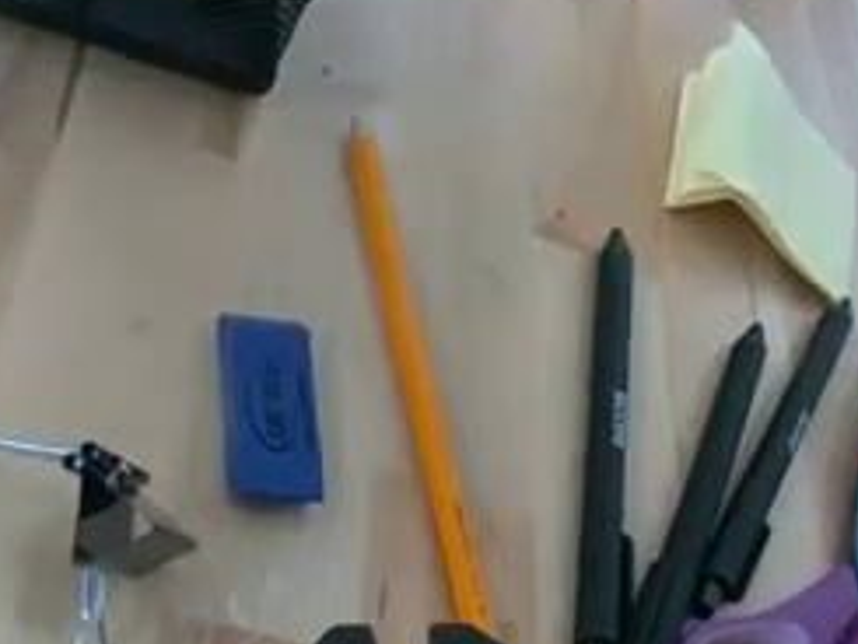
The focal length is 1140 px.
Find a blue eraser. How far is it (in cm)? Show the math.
Position in the image: (274, 453)
Endpoints: (225, 412), (316, 406)
Apparent span = sqrt((316 - 225)^2 + (412 - 406)^2) = 91 px
Actual span: about 2.1 cm
Depth = focal length * actual span / apparent span = 1140 * 2.1 / 91 = 26.3 cm
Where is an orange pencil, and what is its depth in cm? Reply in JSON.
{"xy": [369, 173], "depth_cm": 30.7}
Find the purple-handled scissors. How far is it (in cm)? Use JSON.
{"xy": [835, 642], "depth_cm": 28.2}
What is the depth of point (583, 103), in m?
0.366
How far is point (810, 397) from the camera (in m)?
0.326
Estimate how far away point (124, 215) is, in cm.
27.2
